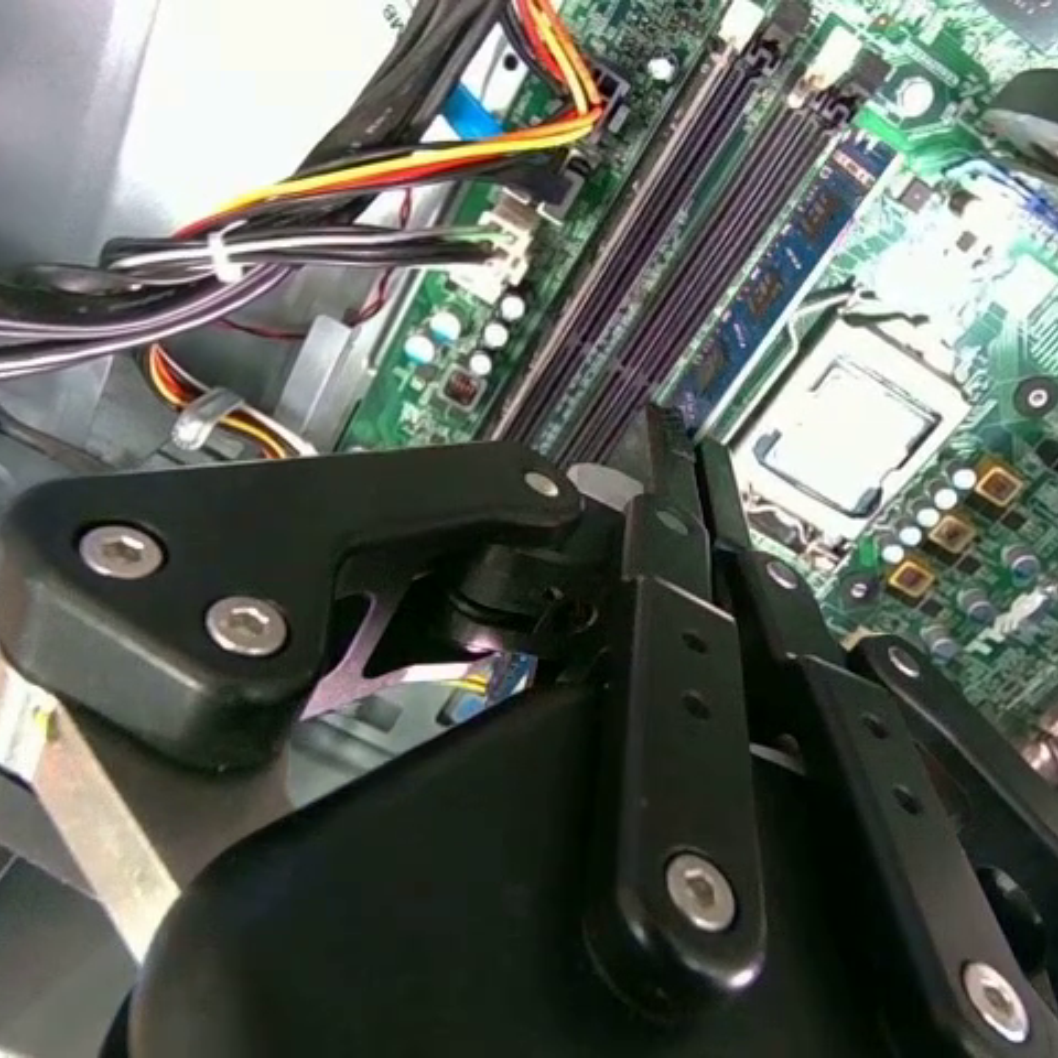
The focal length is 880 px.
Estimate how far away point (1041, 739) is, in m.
0.29
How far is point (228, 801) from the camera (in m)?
0.07
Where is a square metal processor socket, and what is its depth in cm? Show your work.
Pixel: (865, 408)
Opposite edges: (789, 511), (920, 334)
Size in the image = sqrt((920 - 789)**2 + (511 - 334)**2) = 220 px
True size ~ 5.9 cm
Depth = focal length * true size / size in the image = 880 * 5.9 / 220 = 23.6 cm
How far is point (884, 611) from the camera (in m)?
0.27
